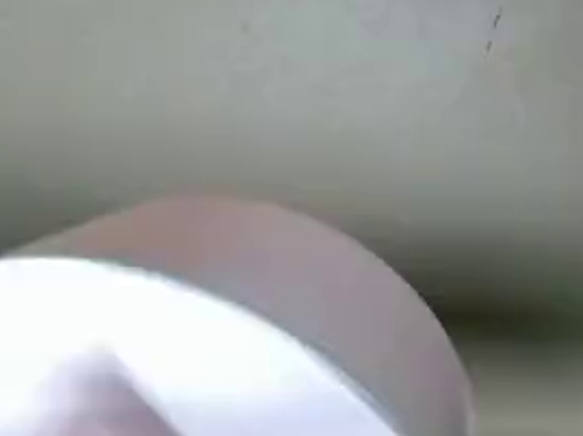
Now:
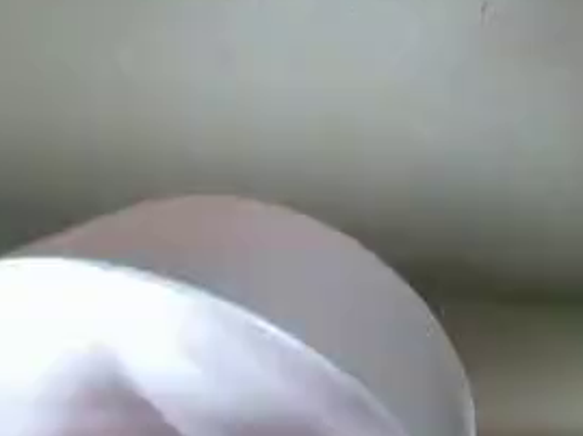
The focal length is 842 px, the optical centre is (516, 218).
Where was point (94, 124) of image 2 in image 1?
[108, 143]
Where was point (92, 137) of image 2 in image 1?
[106, 155]
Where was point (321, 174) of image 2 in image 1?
[326, 194]
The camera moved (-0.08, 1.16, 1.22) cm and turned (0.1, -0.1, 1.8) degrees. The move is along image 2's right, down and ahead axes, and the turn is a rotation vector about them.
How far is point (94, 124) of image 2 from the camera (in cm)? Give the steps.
In image 1: (108, 143)
Lens distortion: small
Without the rotation = (108, 143) rotated by (-0.1, 0.1, -1.8) degrees = (108, 157)
Parallax in y = 157 - 124 = 33 px
Pixels from centre = 157 - 218 = -61 px
Depth = (focal length * move down - pixels from centre * move ahead) / parallax = (842 * 1.16 - (-61) * 1.22) / 33 = (976.72 - (-74.42)) / 33 = 1051.14 / 33 = 31.9 cm
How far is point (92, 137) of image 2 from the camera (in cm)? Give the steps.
In image 1: (106, 155)
Lens distortion: small
Without the rotation = (106, 155) rotated by (-0.1, 0.1, -1.8) degrees = (106, 169)
Parallax in y = 169 - 137 = 32 px
Pixels from centre = 169 - 218 = -49 px
Depth = (focal length * move down - pixels from centre * move ahead) / parallax = (842 * 1.16 - (-49) * 1.22) / 32 = (976.72 - (-59.78)) / 32 = 1036.5 / 32 = 32.4 cm
